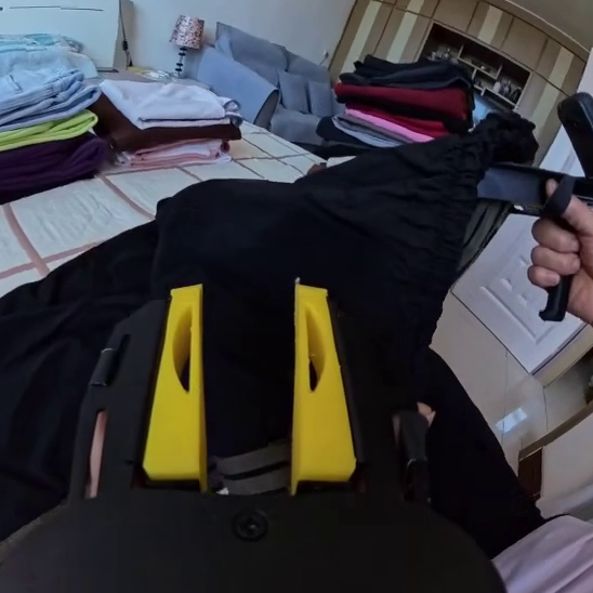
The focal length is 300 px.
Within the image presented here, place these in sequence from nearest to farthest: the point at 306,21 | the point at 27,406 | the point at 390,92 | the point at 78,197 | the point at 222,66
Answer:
the point at 27,406 < the point at 78,197 < the point at 390,92 < the point at 222,66 < the point at 306,21

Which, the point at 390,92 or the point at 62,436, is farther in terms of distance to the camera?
the point at 390,92

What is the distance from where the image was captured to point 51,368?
25.1cm

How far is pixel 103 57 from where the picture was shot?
5.532ft

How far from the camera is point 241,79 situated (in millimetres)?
2231

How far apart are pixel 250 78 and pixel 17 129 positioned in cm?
238.4

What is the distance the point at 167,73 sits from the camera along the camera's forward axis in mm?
2267

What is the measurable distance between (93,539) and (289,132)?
124.61 inches

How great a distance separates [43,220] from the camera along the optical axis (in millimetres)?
417

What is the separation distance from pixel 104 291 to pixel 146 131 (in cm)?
48.5

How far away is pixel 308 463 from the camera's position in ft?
0.215

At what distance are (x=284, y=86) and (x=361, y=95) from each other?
292.5 cm

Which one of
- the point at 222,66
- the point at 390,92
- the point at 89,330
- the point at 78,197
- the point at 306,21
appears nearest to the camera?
the point at 89,330

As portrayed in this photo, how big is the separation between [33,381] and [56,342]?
5.7 cm

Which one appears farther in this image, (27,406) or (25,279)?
(25,279)

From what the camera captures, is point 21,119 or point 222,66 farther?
point 222,66

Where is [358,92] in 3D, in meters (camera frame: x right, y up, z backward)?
(0.210, 0.606, -0.797)

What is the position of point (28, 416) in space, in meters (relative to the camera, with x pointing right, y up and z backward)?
(-0.255, -0.121, -0.207)

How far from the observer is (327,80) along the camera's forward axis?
12.227ft

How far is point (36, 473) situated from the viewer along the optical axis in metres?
0.180

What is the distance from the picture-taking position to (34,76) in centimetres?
41.1

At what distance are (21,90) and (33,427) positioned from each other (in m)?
0.645

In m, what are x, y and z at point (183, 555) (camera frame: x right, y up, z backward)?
(-0.018, -0.046, -0.039)
